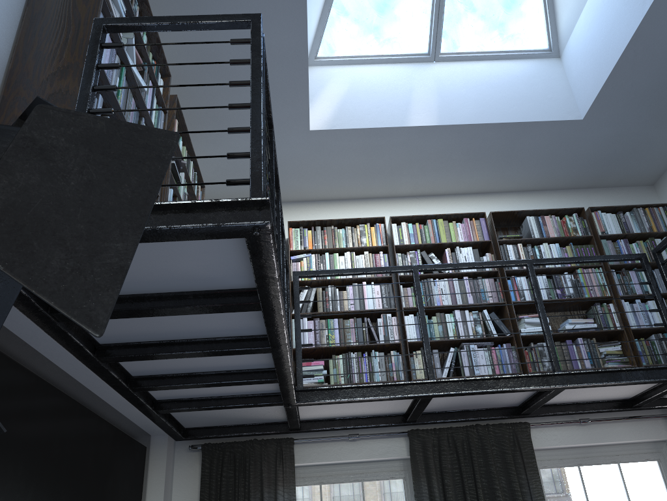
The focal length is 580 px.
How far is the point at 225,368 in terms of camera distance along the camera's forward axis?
313cm

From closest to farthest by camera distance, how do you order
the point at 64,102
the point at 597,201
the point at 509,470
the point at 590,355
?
the point at 64,102, the point at 509,470, the point at 590,355, the point at 597,201

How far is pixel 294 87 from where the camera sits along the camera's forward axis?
13.6 ft

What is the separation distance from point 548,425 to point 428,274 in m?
1.48

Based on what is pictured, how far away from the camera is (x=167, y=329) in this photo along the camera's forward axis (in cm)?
256

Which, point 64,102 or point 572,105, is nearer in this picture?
point 64,102

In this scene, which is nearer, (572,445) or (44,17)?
(44,17)

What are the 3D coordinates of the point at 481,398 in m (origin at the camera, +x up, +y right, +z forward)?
(-1.24, 1.07, 4.19)

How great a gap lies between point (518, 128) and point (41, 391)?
12.7 feet

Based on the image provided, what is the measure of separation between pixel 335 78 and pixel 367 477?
10.5 feet

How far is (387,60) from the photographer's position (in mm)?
4949

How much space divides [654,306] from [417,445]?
2272 millimetres

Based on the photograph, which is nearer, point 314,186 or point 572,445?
point 572,445

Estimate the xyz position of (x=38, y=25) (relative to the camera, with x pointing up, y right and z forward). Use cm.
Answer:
(77, -112, 219)

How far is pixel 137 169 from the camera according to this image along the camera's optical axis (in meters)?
0.49

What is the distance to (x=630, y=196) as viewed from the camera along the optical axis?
220 inches

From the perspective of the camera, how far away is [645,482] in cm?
444

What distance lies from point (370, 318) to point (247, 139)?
5.83 feet

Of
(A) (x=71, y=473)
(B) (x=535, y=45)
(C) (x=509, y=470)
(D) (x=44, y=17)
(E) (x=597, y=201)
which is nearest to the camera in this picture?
(D) (x=44, y=17)

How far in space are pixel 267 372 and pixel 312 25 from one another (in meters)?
2.85

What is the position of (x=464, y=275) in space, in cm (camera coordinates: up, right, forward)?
(-41, 110, 487)

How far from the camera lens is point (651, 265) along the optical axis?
4.95 m

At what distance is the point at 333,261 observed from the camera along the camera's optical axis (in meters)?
4.89
